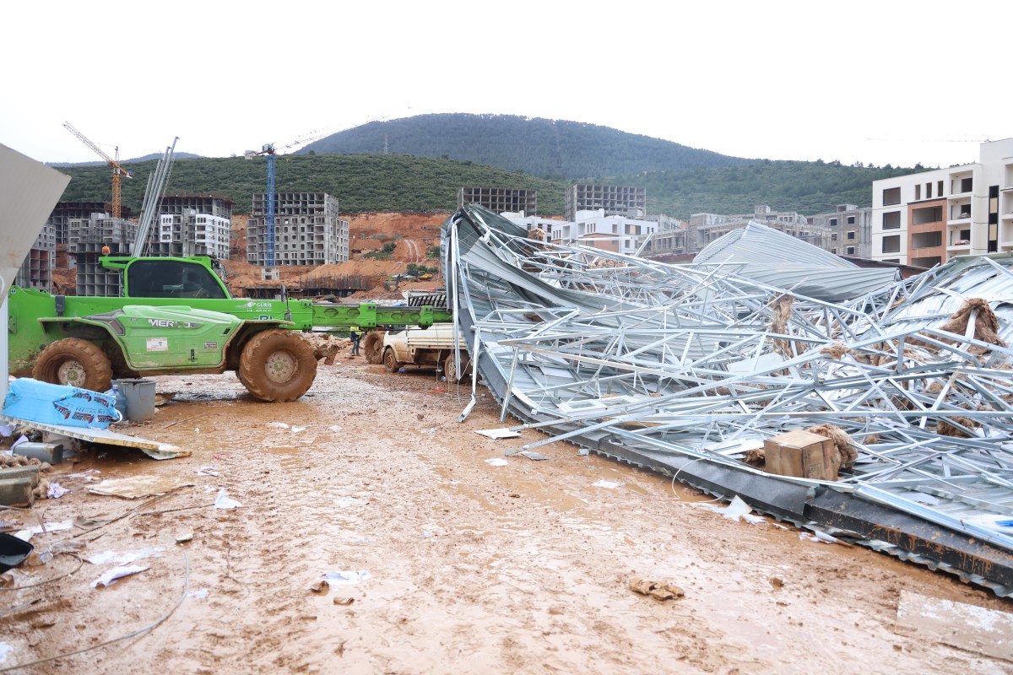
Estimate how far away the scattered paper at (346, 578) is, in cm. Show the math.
Endpoints: (322, 578), (370, 576)
Physical size ≈ 28.2 cm
Size in the image = √((370 - 322)² + (578 - 576)²) = 48 px
Focal length ≈ 660 px
Distance from the camera = focal length · physical size / size in the image = 660 · 28.2 / 48 = 387.8 cm
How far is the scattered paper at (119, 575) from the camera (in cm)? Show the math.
Endpoints: (91, 587), (145, 565)
Physical size ≈ 33.8 cm
Size in the image = √((145 - 91)² + (587 - 565)²) = 58 px
Distance from the camera = focal length · physical size / size in the image = 660 · 33.8 / 58 = 384.6 cm
